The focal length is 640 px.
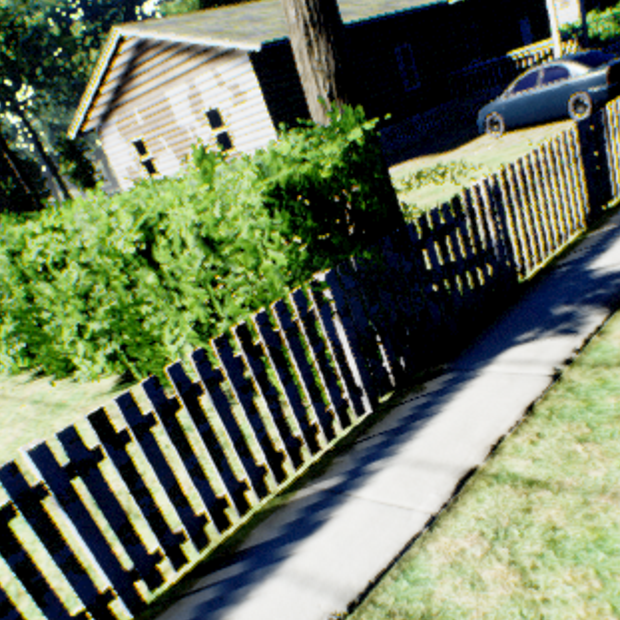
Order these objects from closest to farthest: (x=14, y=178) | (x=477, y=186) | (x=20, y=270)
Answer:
1. (x=477, y=186)
2. (x=20, y=270)
3. (x=14, y=178)

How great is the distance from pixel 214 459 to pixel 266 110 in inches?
724

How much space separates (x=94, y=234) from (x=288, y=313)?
324 cm

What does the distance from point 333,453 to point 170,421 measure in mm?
1326

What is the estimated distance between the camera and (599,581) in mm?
2753

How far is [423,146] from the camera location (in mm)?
25251

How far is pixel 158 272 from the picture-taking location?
6915 mm

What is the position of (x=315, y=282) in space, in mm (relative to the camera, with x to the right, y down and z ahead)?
(68, -186, 5087)

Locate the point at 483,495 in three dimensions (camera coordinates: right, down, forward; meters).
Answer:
(1.06, 1.14, 3.69)

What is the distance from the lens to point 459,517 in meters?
3.58

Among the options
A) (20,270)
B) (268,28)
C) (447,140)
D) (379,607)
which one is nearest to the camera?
(379,607)

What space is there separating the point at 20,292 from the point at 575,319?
24.1 ft

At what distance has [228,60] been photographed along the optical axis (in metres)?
21.6

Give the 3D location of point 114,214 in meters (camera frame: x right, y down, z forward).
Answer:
(-1.91, -0.89, 6.86)

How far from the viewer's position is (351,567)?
352 centimetres

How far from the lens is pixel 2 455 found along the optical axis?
25.9 feet

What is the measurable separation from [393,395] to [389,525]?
179cm

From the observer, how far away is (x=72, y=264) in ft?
25.9

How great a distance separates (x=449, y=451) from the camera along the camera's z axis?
430 centimetres

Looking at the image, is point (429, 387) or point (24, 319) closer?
point (429, 387)

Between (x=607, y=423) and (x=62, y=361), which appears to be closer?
(x=607, y=423)

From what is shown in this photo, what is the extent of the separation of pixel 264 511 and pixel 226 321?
2.19 metres

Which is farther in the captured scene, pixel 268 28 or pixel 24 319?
pixel 268 28
